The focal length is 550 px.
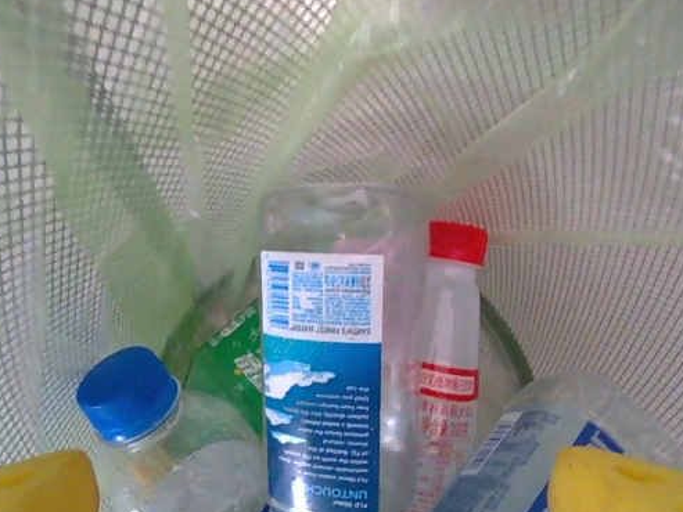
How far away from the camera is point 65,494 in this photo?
81 millimetres

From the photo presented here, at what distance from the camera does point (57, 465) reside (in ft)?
0.265

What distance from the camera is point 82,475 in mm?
87

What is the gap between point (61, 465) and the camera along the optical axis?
0.082 metres

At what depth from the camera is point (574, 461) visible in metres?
0.087

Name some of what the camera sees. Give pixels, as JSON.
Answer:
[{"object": "red-capped clear bottle", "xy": [450, 345]}, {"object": "blue-capped clear bottle", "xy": [153, 443]}, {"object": "blue-and-white label", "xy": [324, 401]}]

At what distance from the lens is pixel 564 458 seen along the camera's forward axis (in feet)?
0.296

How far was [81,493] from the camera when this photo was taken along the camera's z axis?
86mm
